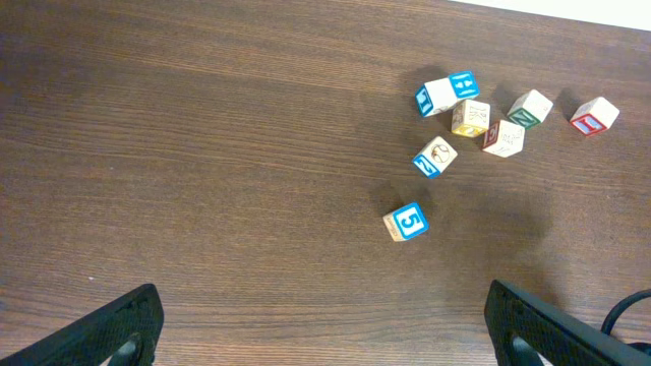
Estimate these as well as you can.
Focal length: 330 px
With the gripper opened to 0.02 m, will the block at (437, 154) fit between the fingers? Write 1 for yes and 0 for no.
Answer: 0
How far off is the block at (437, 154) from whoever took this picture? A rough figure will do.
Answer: 0.35 m
